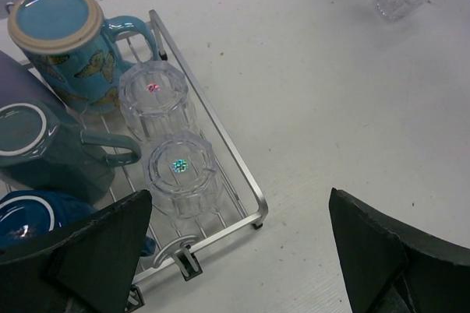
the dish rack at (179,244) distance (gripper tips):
14.0 cm
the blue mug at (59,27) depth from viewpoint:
27.5 cm
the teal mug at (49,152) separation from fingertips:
18.4 cm
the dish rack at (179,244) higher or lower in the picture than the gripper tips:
lower
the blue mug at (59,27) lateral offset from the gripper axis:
left: 16.9 cm
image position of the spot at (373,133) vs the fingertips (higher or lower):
higher
